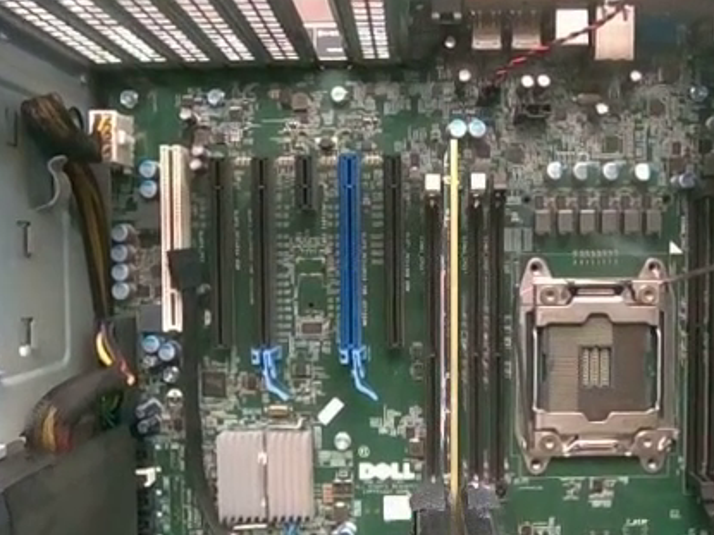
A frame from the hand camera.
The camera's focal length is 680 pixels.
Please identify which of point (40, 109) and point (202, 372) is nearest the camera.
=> Point (40, 109).
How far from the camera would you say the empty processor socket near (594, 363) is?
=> 31.2 centimetres.
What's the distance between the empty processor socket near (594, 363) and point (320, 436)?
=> 13.5 centimetres.
